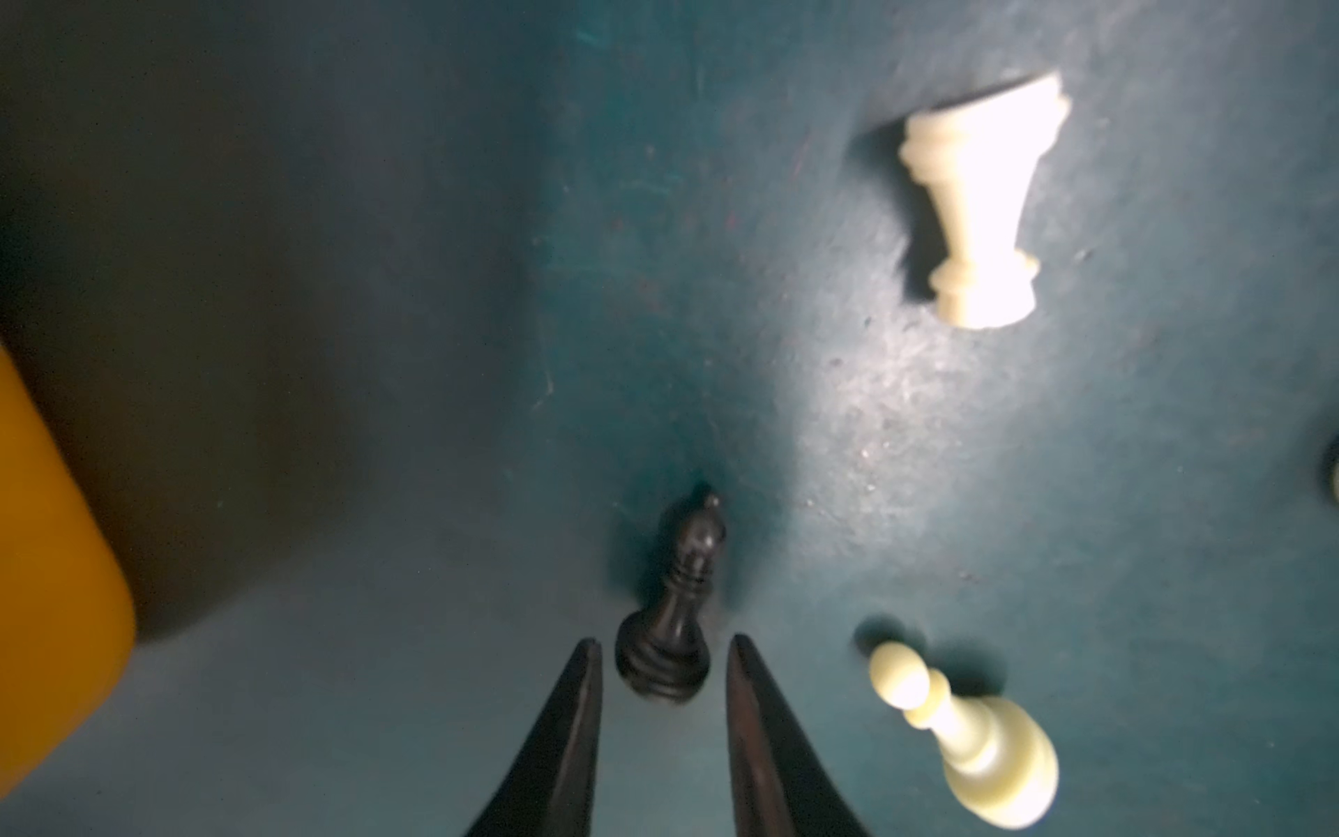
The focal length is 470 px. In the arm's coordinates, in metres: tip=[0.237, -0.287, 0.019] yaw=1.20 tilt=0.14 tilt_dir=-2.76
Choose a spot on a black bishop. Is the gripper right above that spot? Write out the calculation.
Black bishop: at (688, 559)
Where the gripper would land: (664, 672)
Error right in the picture ≈ 0.005 m
Error up in the picture ≈ 0.024 m
Picture right, in the arm's axes = (cos(yaw), sin(yaw)) = (cos(1.20), sin(1.20)) = (0.362, 0.932)
Picture up, in the arm's axes = (-sin(yaw), cos(yaw)) = (-0.932, 0.362)
Move = error right × picture right + error up × picture up = 0.005 × (0.362, 0.932) + 0.024 × (-0.932, 0.362) = (-0.021, 0.013) m
Goal = tip + move = (0.237, -0.287) + (-0.021, 0.013) = (0.216, -0.274) m
Length of the move = √((-0.021)² + 0.013²) = 0.025 m
Lined up (within 0.02 m)? 0.025 ≥ 0.02, so no
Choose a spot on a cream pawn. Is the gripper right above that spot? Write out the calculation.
Cream pawn: at (964, 741)
Where the gripper would land: (664, 672)
Error right in the picture ≈ 0.059 m
Error up in the picture ≈ -0.008 m
Picture right, in the arm's axes = (cos(yaw), sin(yaw)) = (cos(1.20), sin(1.20)) = (0.362, 0.932)
Picture up, in the arm's axes = (-sin(yaw), cos(yaw)) = (-0.932, 0.362)
Move = error right × picture right + error up × picture up = 0.059 × (0.362, 0.932) + (-0.008) × (-0.932, 0.362) = (0.029, 0.052) m
Goal = tip + move = (0.237, -0.287) + (0.029, 0.052) = (0.266, -0.235) m
Length of the move = √(0.029² + 0.052²) = 0.060 m
Lined up (within 0.02 m)? 0.060 ≥ 0.02, so no
